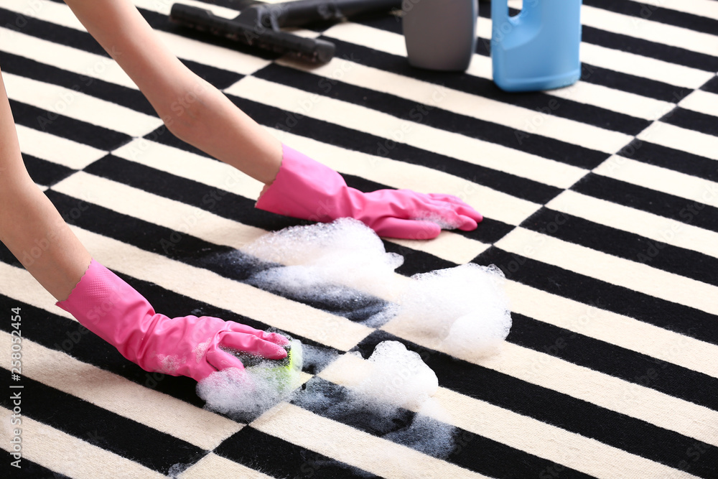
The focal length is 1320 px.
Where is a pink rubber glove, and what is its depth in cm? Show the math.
Position in the image: (162, 330)
Opposite edges: (59, 302), (285, 356)
Size in pixels = √((285 - 59)² + (356 - 302)²) = 232 px
Actual size ≈ 25.1 cm
Depth = focal length · actual size / size in pixels = 1320 · 25.1 / 232 = 142.8 cm
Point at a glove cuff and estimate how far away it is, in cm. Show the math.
Position in the image: (113, 311)
Opposite edges: (80, 279), (146, 344)
Size in pixels = √((146 - 80)² + (344 - 279)²) = 93 px
Actual size ≈ 10.0 cm
Depth = focal length · actual size / size in pixels = 1320 · 10.0 / 93 = 141.9 cm
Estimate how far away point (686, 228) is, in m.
1.642
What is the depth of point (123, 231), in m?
1.662
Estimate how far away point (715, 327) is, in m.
1.487
